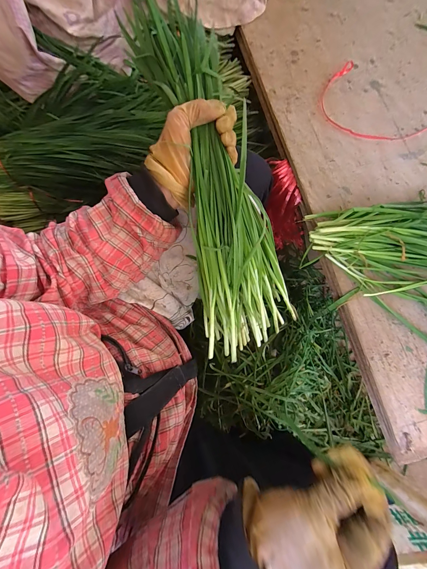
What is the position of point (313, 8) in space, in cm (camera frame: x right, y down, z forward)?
(20.7, -57.0, 47.7)

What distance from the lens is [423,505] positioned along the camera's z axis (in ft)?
1.473

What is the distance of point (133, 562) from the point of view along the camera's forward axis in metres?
0.251

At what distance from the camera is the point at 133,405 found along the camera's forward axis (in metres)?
0.305

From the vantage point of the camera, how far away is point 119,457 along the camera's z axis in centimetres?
26.2

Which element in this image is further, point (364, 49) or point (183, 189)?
point (364, 49)

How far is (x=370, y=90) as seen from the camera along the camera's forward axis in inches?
16.87

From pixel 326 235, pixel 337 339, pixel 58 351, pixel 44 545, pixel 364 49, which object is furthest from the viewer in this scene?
pixel 337 339

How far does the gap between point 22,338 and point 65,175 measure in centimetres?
46.8

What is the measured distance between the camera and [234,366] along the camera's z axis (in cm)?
47.8

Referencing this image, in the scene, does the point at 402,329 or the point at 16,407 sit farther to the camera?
the point at 402,329

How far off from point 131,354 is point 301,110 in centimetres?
49.4

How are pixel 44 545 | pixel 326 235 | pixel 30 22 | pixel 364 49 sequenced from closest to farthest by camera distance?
1. pixel 44 545
2. pixel 326 235
3. pixel 30 22
4. pixel 364 49

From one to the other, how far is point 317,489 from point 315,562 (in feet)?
0.131

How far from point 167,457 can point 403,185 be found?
542mm

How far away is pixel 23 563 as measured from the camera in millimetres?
147

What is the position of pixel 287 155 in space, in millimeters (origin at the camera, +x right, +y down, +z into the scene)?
(128, -224, 410)

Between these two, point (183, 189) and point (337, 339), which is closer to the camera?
point (183, 189)

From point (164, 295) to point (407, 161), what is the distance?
1.511 ft

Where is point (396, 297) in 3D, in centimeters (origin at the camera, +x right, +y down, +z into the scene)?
(26.9, 1.9, 34.8)

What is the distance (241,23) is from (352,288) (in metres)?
0.561

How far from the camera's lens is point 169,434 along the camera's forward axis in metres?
0.320

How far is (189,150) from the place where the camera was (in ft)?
0.862
